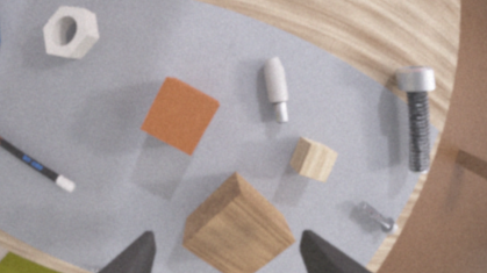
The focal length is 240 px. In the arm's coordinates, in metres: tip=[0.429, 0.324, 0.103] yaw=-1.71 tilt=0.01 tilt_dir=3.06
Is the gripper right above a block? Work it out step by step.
Block: pixel (236, 230)
Going straight down, the gripper lands at: (228, 228)
Gap right in the image ≈ 0.004 m
Gap up in the image ≈ -0.001 m
Image right, in the arm's axes = (cos(yaw), sin(yaw)) = (cos(-1.71), sin(-1.71)) = (-0.139, -0.990)
Image up, in the arm's axes = (-sin(yaw), cos(yaw)) = (0.990, -0.139)
Move = gap right · image right + gap up · image up = 0.004 · (-0.139, -0.990) + (-0.001) · (0.990, -0.139) = (-0.002, -0.004) m
Goal = tip + move = (0.429, 0.324) + (-0.002, -0.004) = (0.427, 0.320) m
Distance to move = √((-0.002)² + (-0.004)²) = 0.004 m
Lined up (within 0.02 m)? 0.004 < 0.02, so yes
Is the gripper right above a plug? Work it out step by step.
Plug: pixel (277, 88)
Going straight down, the gripper lands at: (228, 228)
Gap right in the image ≈ 0.028 m
Gap up in the image ≈ 0.080 m
Image right, in the arm's axes = (cos(yaw), sin(yaw)) = (cos(-1.71), sin(-1.71)) = (-0.139, -0.990)
Image up, in the arm's axes = (-sin(yaw), cos(yaw)) = (0.990, -0.139)
Move = gap right · image right + gap up · image up = 0.028 · (-0.139, -0.990) + 0.080 · (0.990, -0.139) = (0.075, -0.039) m
Goal = tip + move = (0.429, 0.324) + (0.075, -0.039) = (0.504, 0.285) m
Distance to move = √(0.075² + (-0.039)²) = 0.085 m
Lined up (within 0.02 m)? 0.085 ≥ 0.02, so no
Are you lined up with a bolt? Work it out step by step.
Bolt: pixel (387, 223)
Going straight down, the gripper lands at: (228, 228)
Gap right in the image ≈ 0.144 m
Gap up in the image ≈ -0.021 m (as if seen from straight overhead; perspective puts the point's pixel above the landing spot)
Image right, in the arm's axes = (cos(yaw), sin(yaw)) = (cos(-1.71), sin(-1.71)) = (-0.139, -0.990)
Image up, in the arm's axes = (-sin(yaw), cos(yaw)) = (0.990, -0.139)
Move = gap right · image right + gap up · image up = 0.144 · (-0.139, -0.990) + (-0.021) · (0.990, -0.139) = (-0.041, -0.140) m
Goal = tip + move = (0.429, 0.324) + (-0.041, -0.140) = (0.388, 0.184) m
Distance to move = √((-0.041)² + (-0.140)²) = 0.146 m
Lined up (within 0.02 m)? 0.146 ≥ 0.02, so no
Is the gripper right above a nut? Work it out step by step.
Nut: pixel (62, 27)
Going straight down, the gripper lands at: (228, 228)
Gap right in the image ≈ -0.110 m
Gap up in the image ≈ 0.129 m
Image right, in the arm's axes = (cos(yaw), sin(yaw)) = (cos(-1.71), sin(-1.71)) = (-0.139, -0.990)
Image up, in the arm's axes = (-sin(yaw), cos(yaw)) = (0.990, -0.139)
Move = gap right · image right + gap up · image up = -0.110 · (-0.139, -0.990) + 0.129 · (0.990, -0.139) = (0.143, 0.091) m
Goal = tip + move = (0.429, 0.324) + (0.143, 0.091) = (0.572, 0.415) m
Distance to move = √(0.143² + 0.091²) = 0.169 m
Lined up (within 0.02 m)? 0.169 ≥ 0.02, so no
